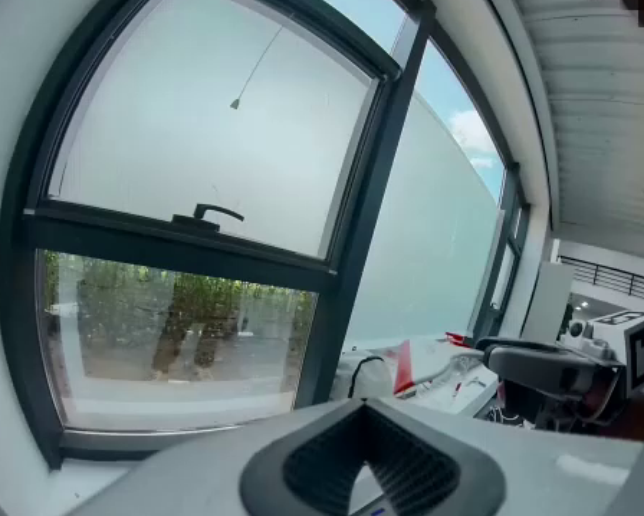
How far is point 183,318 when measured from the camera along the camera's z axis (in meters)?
0.589

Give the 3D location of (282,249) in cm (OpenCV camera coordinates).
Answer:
(-11.7, -2.6, 65.1)

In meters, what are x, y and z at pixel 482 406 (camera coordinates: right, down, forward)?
(1.499, 1.400, 1.420)

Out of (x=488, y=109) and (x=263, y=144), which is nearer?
(x=263, y=144)

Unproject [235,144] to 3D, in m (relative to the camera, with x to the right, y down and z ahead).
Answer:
(-0.247, -0.319, 0.582)

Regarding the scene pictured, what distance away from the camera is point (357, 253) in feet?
2.344

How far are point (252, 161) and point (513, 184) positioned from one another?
2.321 m

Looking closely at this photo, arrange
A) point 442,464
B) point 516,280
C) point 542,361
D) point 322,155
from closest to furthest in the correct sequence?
1. point 442,464
2. point 542,361
3. point 322,155
4. point 516,280

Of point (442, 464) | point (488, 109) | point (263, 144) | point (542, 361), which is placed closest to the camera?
point (442, 464)

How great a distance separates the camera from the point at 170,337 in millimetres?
575

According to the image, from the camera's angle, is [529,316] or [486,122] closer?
[486,122]

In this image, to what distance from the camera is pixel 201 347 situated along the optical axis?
2.055 feet

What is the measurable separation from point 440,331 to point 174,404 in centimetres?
153.7

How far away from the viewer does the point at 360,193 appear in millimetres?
716

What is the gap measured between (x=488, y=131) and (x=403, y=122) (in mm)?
1310

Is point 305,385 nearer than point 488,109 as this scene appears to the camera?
Yes

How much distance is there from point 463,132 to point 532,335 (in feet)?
7.650

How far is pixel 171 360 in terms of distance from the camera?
0.582 meters

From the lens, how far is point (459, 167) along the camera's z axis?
1.170 metres

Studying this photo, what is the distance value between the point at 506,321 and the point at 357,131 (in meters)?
2.760

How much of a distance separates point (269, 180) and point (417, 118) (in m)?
0.802

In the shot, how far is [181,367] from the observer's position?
0.599 meters

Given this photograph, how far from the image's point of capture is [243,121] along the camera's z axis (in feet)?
1.912
